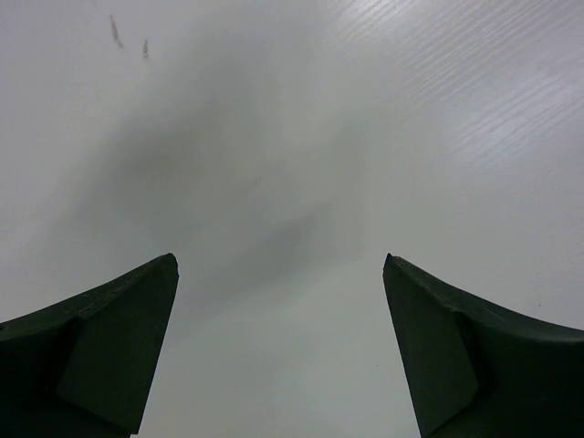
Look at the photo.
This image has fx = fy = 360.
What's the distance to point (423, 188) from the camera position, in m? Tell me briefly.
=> In this image, the depth of point (423, 188) is roughly 0.220 metres.
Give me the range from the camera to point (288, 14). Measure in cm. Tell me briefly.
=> Point (288, 14) sits 18.3 centimetres from the camera.
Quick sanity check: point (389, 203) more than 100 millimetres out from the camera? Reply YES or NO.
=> YES
